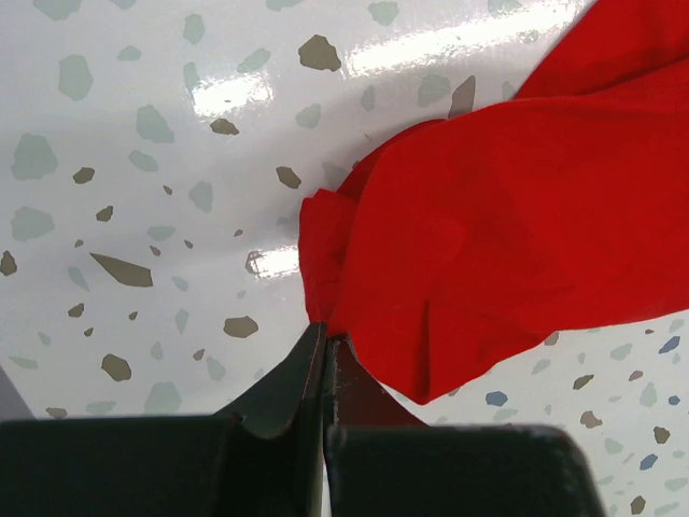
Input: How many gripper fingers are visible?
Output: Two fingers
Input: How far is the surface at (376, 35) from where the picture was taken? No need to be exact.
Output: 8 inches.
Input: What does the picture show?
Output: A dark gripper reaches toward a piece of red fabric lying on a shiny, pale speckled surface.
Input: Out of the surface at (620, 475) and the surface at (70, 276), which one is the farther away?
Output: The surface at (620, 475).
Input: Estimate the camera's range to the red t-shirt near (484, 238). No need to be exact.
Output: 9 inches.
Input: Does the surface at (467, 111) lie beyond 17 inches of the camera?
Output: Nope.
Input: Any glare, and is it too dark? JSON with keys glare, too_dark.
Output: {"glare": true, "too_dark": false}
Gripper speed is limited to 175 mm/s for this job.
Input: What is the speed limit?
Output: The gripper speed limit is 175 mm/s.
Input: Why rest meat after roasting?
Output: Resting lets the meat hold on to more of its juices when it is cut.
